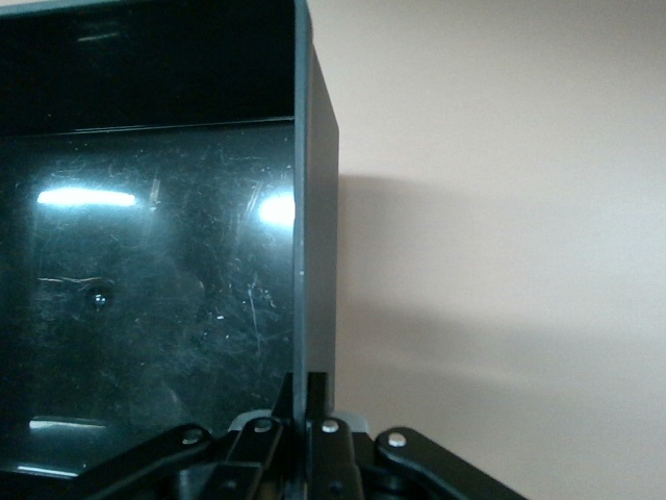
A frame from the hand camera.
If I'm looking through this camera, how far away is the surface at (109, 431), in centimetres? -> 26.1
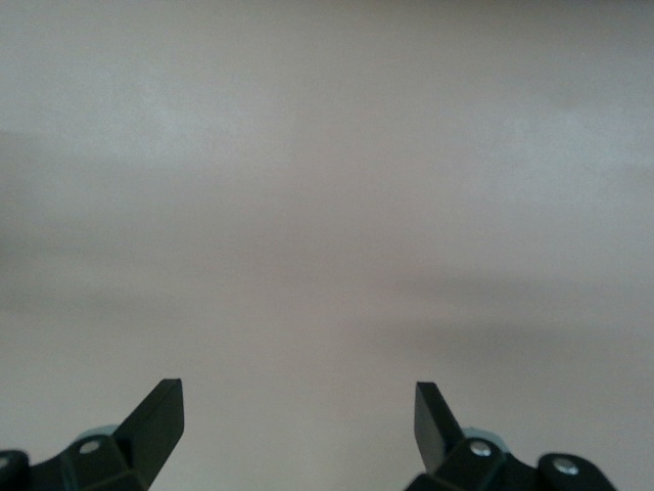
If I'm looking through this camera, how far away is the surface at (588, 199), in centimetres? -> 54.0
